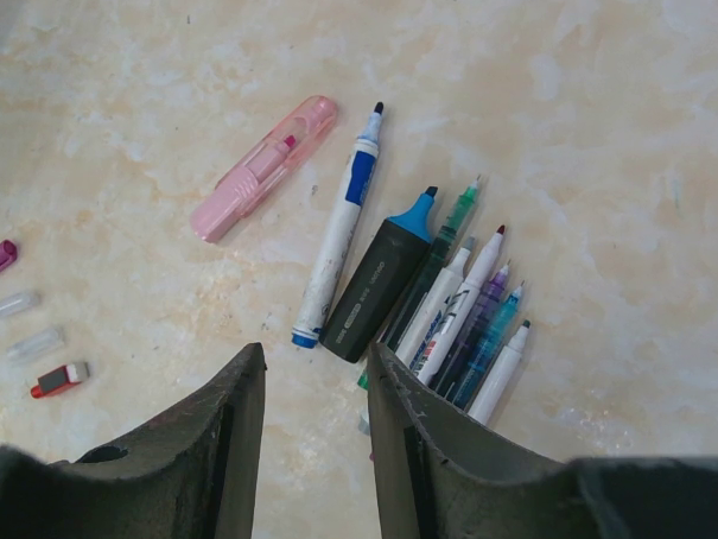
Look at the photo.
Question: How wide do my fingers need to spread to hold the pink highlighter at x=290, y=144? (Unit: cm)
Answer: 2.7 centimetres

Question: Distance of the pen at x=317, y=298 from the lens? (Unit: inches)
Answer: 10.7 inches

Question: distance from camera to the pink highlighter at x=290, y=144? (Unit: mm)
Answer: 295 millimetres

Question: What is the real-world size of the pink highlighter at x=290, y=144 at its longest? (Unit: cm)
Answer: 10.8 centimetres

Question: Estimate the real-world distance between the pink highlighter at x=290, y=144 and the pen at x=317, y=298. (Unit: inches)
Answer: 3.6 inches

